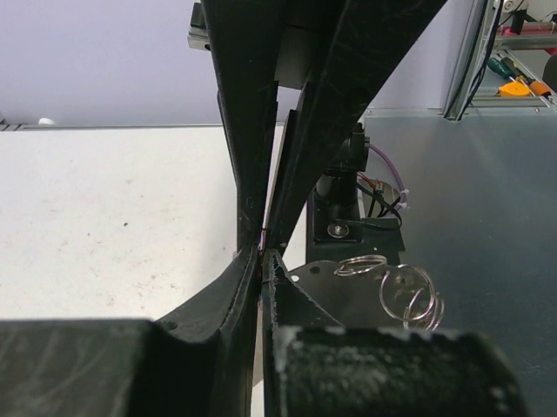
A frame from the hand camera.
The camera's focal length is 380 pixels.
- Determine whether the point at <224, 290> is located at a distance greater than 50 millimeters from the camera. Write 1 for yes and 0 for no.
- 1
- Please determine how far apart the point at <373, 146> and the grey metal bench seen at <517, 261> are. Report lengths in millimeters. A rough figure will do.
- roughly 310 millimeters
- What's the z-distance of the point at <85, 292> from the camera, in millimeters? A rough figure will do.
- roughly 502 millimeters
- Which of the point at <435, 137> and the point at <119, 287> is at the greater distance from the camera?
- the point at <435, 137>
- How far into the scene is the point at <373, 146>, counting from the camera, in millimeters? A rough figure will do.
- roughly 706 millimeters
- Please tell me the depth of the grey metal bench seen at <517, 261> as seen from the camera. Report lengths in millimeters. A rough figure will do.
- roughly 506 millimeters
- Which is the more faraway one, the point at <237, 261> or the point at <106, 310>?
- the point at <106, 310>
